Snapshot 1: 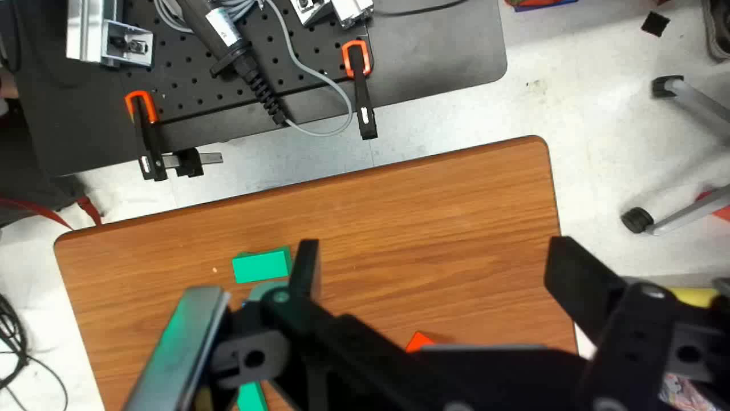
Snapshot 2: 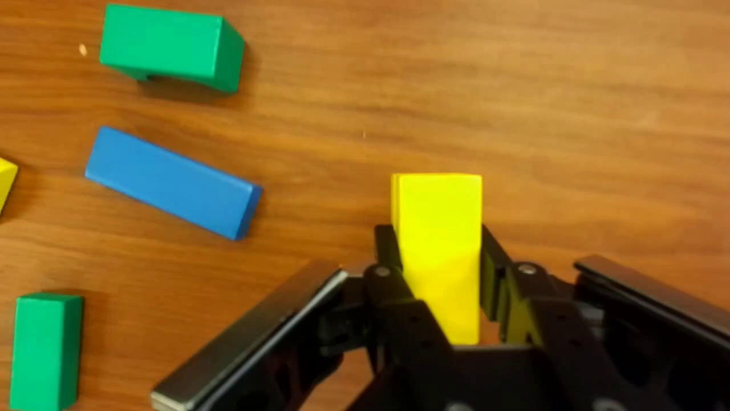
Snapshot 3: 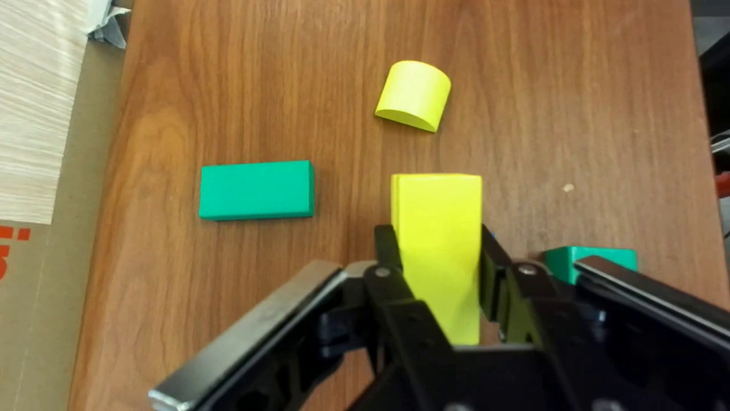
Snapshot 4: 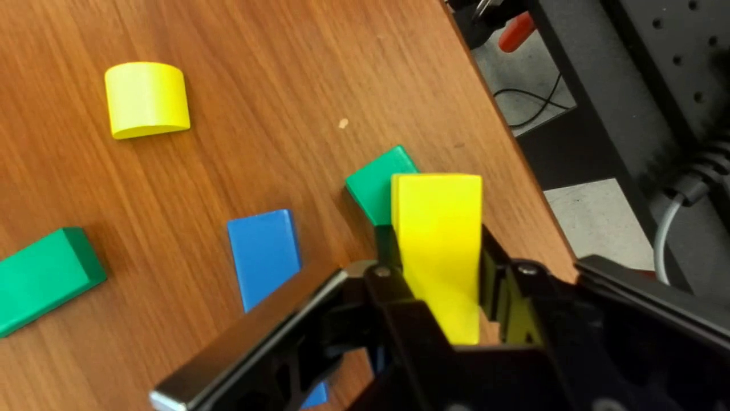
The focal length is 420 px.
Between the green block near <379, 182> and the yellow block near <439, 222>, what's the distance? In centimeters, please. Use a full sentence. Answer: distance from the green block near <379, 182> to the yellow block near <439, 222> is roughly 4.4 centimeters
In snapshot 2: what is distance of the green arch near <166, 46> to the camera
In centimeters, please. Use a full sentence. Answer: Seen from the camera, the green arch near <166, 46> lies at a depth of 20.2 centimeters.
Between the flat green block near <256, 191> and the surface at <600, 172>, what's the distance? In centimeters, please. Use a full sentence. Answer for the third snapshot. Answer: The straight-line distance between the flat green block near <256, 191> and the surface at <600, 172> is 18.5 centimeters.
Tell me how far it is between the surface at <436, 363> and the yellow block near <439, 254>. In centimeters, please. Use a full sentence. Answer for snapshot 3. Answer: The direct distance between the surface at <436, 363> and the yellow block near <439, 254> works out to 7.4 centimeters.
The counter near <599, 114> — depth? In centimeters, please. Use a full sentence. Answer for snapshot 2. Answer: The depth of the counter near <599, 114> is 21.0 centimeters.
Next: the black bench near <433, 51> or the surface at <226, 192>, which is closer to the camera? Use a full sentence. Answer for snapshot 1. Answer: When the black bench near <433, 51> and the surface at <226, 192> are compared by distance to the camera, the closer is the black bench near <433, 51>.
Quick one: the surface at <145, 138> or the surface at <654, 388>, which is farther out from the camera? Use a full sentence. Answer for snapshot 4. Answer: Of the pair the surface at <654, 388> and the surface at <145, 138>, the one farther out is the surface at <145, 138>.
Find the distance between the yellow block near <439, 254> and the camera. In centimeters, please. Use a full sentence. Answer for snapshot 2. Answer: Measured from the camera, the yellow block near <439, 254> is 15.2 centimeters away.
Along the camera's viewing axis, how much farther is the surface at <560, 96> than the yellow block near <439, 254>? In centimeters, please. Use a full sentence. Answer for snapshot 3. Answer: The depth offset of the surface at <560, 96> relative to the yellow block near <439, 254> is 8.5 centimeters.
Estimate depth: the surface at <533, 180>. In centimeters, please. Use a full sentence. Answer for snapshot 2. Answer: The surface at <533, 180> sits 21.4 centimeters from the camera.
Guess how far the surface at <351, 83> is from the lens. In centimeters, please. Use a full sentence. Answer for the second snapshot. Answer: The z-distance from the camera to the surface at <351, 83> is 22.3 centimeters.
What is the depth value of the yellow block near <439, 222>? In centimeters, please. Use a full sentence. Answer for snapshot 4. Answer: In camera coordinates, the yellow block near <439, 222> has a depth of 15.2 centimeters.
